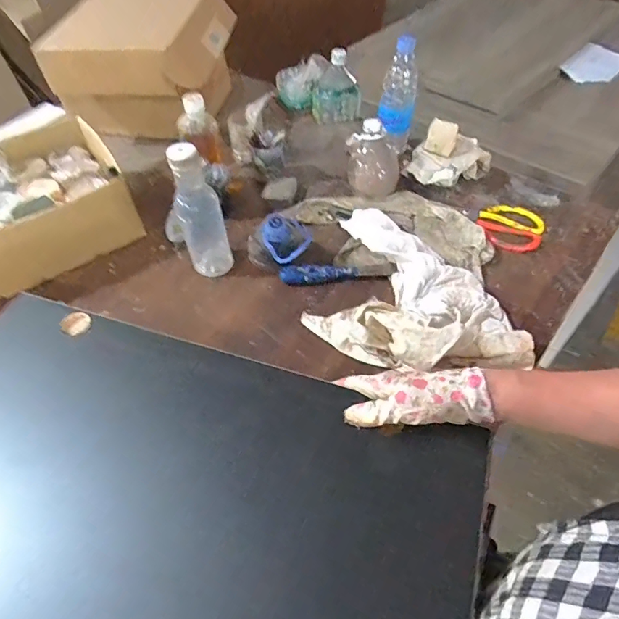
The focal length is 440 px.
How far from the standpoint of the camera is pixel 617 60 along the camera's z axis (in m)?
1.07

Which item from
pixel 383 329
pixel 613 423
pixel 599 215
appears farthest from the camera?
pixel 599 215

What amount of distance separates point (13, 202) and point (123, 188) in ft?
0.59

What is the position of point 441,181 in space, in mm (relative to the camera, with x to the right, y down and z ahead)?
(238, -230, 799)

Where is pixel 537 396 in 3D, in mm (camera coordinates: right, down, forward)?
(201, 76, 393)

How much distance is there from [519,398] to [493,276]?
325 mm

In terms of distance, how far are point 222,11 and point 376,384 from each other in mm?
870

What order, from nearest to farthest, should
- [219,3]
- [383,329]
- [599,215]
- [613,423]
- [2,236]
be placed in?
[613,423]
[383,329]
[2,236]
[599,215]
[219,3]

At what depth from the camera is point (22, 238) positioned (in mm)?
662

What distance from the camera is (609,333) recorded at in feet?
4.71

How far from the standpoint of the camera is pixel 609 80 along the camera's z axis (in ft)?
3.68

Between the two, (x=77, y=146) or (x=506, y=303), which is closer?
(x=506, y=303)

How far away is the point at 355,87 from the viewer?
937 mm

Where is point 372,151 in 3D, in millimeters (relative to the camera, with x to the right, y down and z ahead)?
(107, -269, 756)

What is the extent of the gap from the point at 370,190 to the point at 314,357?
346mm

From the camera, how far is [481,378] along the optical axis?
0.40 metres

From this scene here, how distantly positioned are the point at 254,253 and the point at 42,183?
0.38 metres

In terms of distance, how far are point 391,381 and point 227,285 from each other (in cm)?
36.5

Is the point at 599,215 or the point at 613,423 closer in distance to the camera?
the point at 613,423

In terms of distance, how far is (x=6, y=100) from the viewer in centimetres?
135.0

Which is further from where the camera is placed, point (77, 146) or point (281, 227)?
point (77, 146)

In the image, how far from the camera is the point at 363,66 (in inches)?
51.33

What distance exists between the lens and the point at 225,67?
0.93 meters
